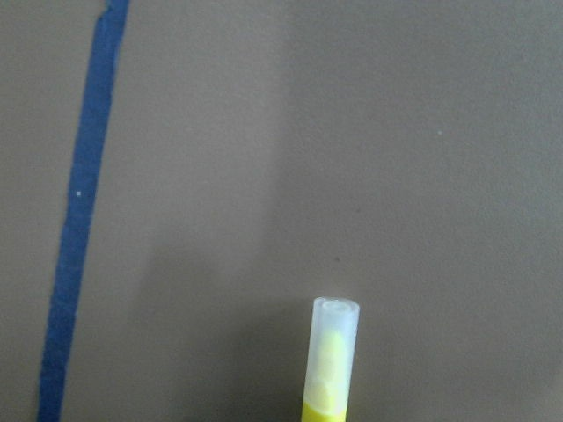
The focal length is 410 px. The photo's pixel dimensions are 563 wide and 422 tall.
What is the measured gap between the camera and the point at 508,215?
5.59 inches

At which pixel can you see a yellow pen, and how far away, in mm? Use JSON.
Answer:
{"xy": [330, 360], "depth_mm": 137}

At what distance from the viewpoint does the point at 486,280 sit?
0.14m

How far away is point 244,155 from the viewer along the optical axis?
141mm

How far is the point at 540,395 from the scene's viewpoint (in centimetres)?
14.9

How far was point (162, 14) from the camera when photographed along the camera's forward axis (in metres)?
0.14

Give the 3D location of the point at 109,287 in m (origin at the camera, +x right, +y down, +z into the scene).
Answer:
(-0.063, 0.028, 0.147)

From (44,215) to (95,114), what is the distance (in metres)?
0.04

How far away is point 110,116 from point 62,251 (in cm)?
5.2

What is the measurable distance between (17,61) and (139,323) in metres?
0.10

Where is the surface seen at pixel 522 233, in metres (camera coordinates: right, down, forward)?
(0.084, 0.008, 0.143)

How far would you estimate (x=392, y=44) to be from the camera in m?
0.14

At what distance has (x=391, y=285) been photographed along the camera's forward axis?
145mm

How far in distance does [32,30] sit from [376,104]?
120 millimetres

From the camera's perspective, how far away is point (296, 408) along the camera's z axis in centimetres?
15.1
